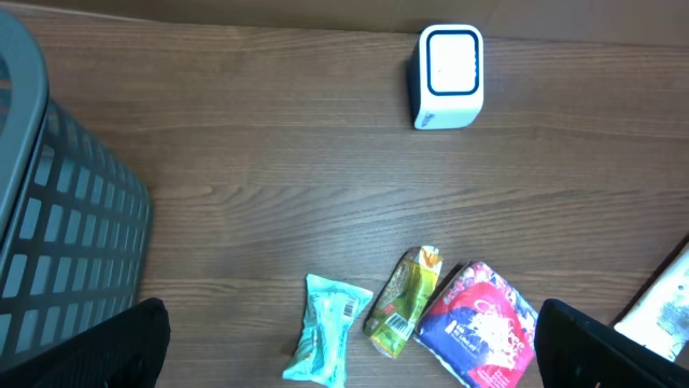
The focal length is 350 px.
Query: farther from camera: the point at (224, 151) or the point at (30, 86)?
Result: point at (224, 151)
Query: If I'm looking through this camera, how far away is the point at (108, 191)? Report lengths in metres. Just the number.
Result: 0.328
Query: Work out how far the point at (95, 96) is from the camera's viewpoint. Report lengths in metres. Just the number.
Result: 0.490
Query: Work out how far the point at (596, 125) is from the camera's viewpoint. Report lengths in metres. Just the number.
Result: 0.554
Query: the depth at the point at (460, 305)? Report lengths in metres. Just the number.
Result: 0.418
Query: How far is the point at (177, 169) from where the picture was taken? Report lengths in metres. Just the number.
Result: 0.478
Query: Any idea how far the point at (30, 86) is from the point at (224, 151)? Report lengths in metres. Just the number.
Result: 0.291
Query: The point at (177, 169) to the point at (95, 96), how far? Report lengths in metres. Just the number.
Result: 0.163
